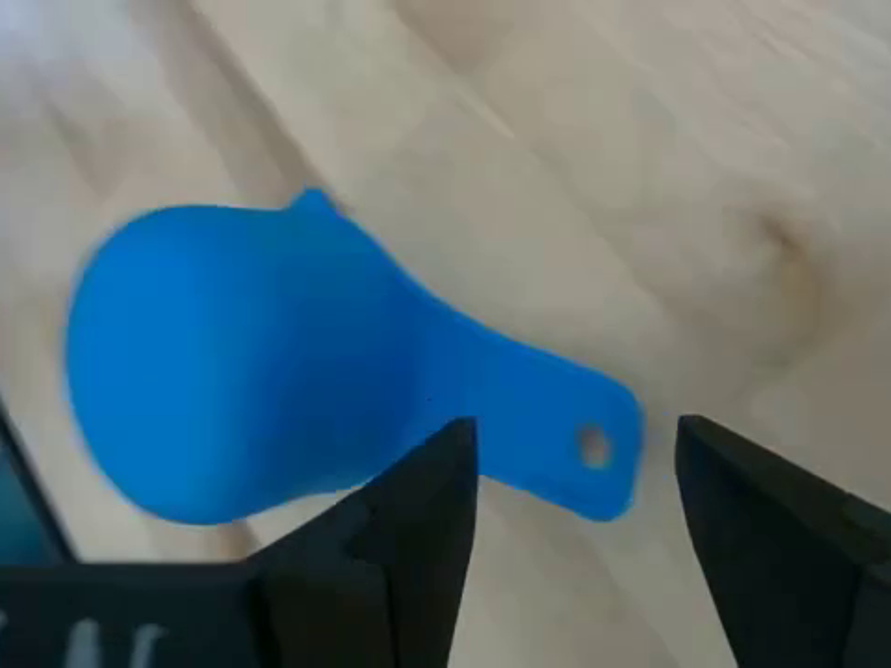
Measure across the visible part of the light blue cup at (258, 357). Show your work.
True span: about 10.5 cm
Endpoints: (65, 359), (552, 354)
Span in the image = sqrt((552 - 65)^2 + (359 - 354)^2) = 487 px
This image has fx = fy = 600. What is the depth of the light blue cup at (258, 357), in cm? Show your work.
Depth = focal length * true span / span in the image = 600 * 10.5 / 487 = 12.9 cm
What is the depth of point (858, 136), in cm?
10.2
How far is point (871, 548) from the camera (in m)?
0.06
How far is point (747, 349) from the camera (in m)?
0.11
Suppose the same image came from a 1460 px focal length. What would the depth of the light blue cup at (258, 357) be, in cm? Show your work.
Depth = focal length * true span / span in the image = 1460 * 10.5 / 487 = 31.5 cm
